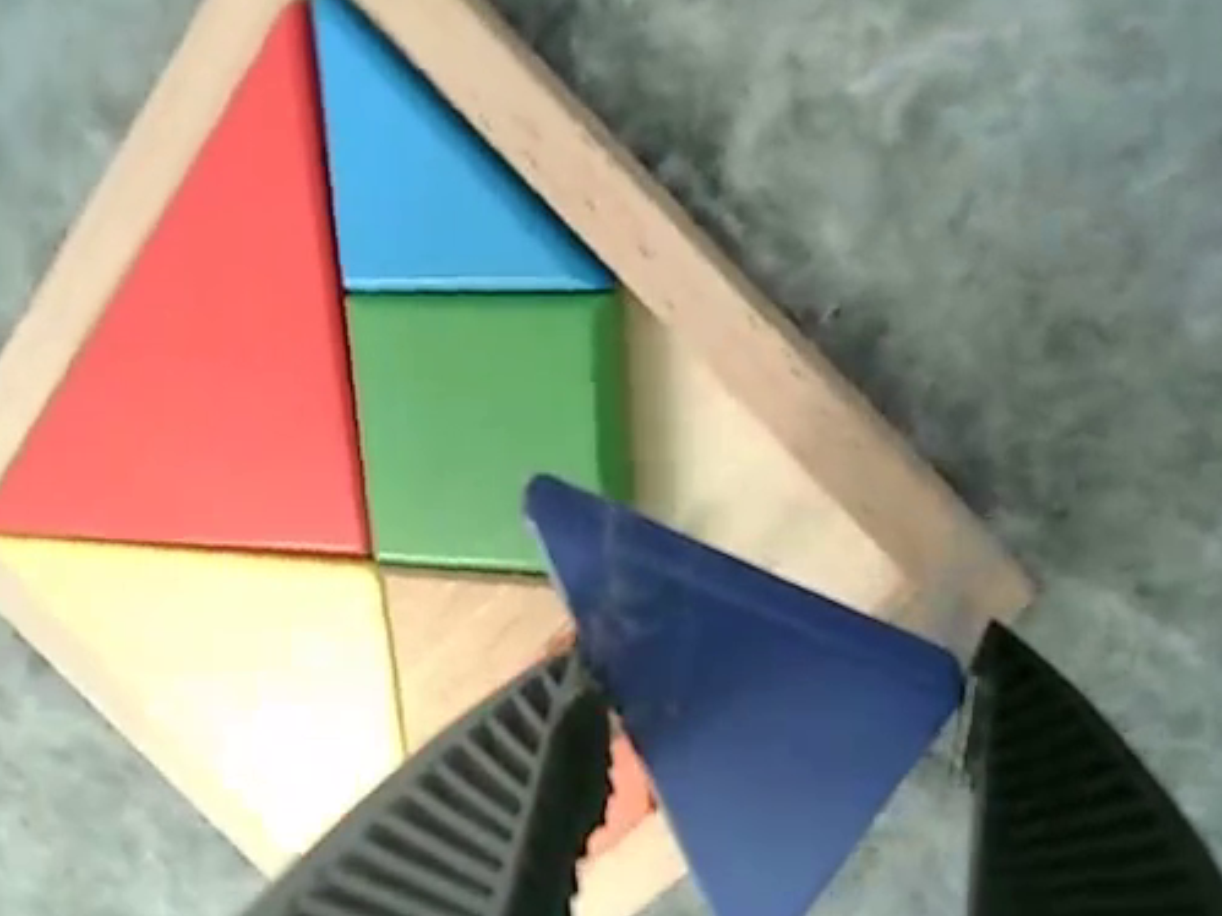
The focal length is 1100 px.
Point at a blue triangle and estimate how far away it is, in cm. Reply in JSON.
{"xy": [777, 709], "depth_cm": 11.6}
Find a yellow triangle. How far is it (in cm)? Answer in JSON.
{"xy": [251, 655], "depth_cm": 16.1}
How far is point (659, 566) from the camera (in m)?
0.110
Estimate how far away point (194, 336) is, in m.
0.147
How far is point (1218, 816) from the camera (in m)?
0.140
